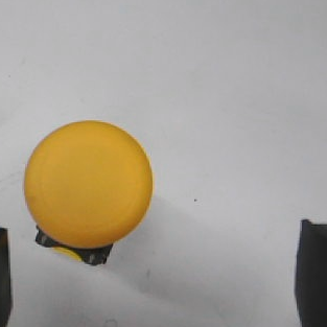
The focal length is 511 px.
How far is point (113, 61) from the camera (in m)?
0.247
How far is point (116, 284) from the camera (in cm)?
21.8
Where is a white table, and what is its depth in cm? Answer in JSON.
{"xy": [256, 70], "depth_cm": 25.5}
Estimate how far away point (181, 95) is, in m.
0.246
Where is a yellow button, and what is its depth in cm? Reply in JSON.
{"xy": [88, 184], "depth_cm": 15.2}
